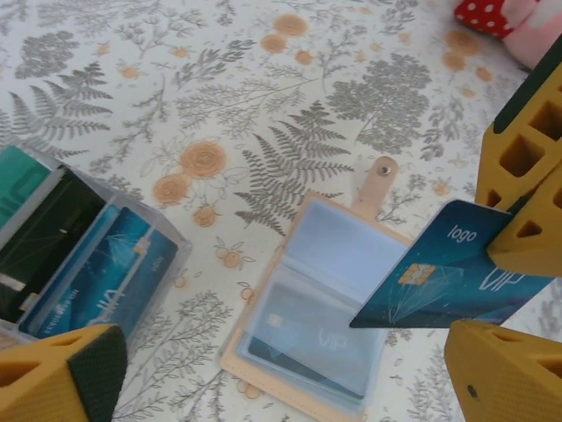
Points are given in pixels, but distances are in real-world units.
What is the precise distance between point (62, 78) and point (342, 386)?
0.372 meters

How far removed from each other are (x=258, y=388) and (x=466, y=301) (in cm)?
16.5

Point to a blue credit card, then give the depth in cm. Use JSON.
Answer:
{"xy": [440, 281], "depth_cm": 11.3}

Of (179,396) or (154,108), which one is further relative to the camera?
(154,108)

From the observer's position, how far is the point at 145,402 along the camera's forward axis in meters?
0.227

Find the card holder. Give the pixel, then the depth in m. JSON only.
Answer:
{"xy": [306, 338], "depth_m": 0.249}

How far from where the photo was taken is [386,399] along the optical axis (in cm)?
24.4

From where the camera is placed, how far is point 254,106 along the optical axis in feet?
1.144

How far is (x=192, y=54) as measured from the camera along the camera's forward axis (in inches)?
14.60

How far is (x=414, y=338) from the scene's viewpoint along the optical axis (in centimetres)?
26.5

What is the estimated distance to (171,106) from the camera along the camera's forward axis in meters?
0.337

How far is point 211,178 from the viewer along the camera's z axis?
12.09 inches

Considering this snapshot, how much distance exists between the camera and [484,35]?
44.7 cm

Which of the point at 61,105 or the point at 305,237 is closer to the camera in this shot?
the point at 305,237

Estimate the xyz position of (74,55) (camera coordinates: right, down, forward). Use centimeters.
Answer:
(-20.8, -15.9, 35.1)

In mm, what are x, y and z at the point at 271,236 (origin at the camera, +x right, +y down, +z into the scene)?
(-5, 21, 290)

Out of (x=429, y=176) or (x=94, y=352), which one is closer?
(x=94, y=352)

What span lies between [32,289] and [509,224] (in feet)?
0.800

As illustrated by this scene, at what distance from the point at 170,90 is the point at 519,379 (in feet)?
1.164

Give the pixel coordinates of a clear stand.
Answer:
[80,245]
